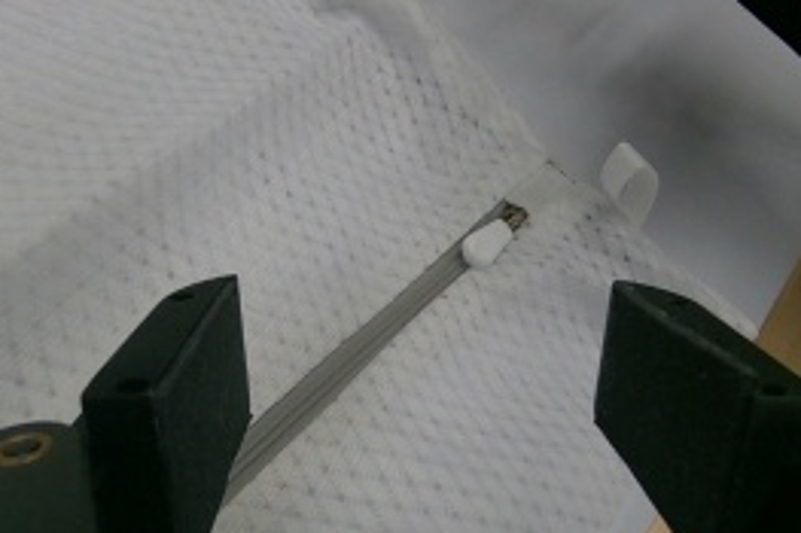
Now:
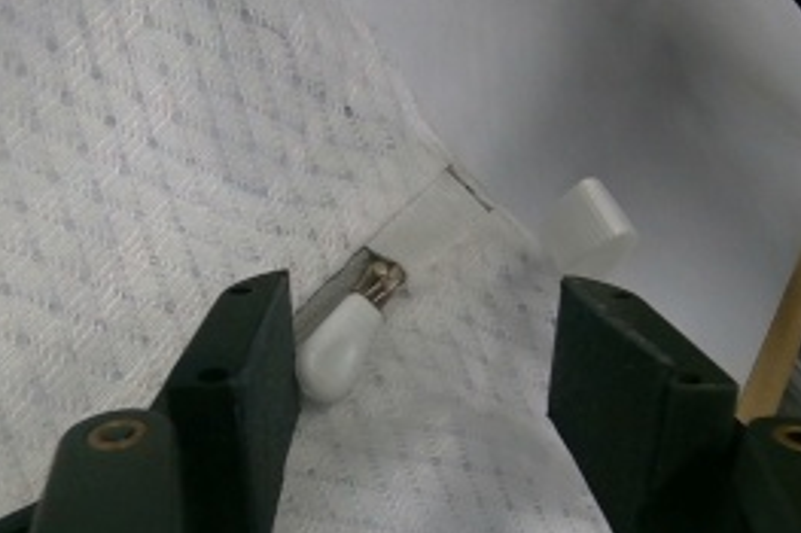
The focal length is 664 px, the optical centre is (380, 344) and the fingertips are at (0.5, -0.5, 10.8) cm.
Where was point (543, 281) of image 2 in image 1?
[611, 218]
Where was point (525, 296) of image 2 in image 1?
[601, 229]
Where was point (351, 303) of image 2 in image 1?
[499, 222]
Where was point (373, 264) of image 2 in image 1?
[508, 208]
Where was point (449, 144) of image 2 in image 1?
[547, 147]
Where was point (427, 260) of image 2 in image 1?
[540, 208]
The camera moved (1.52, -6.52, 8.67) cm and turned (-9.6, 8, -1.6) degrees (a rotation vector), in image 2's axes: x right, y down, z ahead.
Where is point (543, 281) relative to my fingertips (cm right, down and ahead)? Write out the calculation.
Match in image 1: (611, 218)
Lens distortion: small
Corrected for the turn = (611, 218) rotated by (9.6, -8, 1.6) degrees = (524, 110)
Shift in y = 110 - 281 = -171 px
Pixels from centre = 110 - 344 = -234 px
Depth = (focal length * move down - pixels from centre * move ahead) / shift = (664 * (-6.52) - (-234) * 8.67) / (-171) = (-4329.28 - (-2028.78)) / (-171) = -2300.5 / (-171) = 13.5 cm
Right of the camera = (x - centre x) * depth / focal length = (543 - 380) * 13.5 / 664 = 3.3 cm
Down from the camera = (y - centre y) * depth / focal length = (281 - 344) * 13.5 / 664 = -1.3 cm
From the fingertips = (right, down, depth) - fingertips = (3.3, -1.3, 13.5) - (0.5, -0.5, 10.8) = (2.8, -0.8, 2.7) cm
Between the fingers? no
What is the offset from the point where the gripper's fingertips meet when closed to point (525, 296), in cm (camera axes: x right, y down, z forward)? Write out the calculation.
Match in image 1: (601, 229)
Lens distortion: small
Corrected for the turn = (601, 229) rotated by (9.6, -8, 1.6) degrees = (514, 121)
Shift in y = 121 - 296 = -175 px
Pixels from centre = 121 - 344 = -223 px
Depth = (focal length * move down - pixels from centre * move ahead) / shift = (664 * (-6.52) - (-223) * 8.67) / (-175) = (-4329.28 - (-1933.41)) / (-175) = -2395.87 / (-175) = 13.7 cm
Right of the camera = (x - centre x) * depth / focal length = (525 - 380) * 13.7 / 664 = 3.0 cm
Down from the camera = (y - centre y) * depth / focal length = (296 - 344) * 13.7 / 664 = -1.0 cm
From the fingertips = (right, down, depth) - fingertips = (3.0, -1.0, 13.7) - (0.5, -0.5, 10.8) = (2.5, -0.5, 2.9) cm
Between the fingers? no
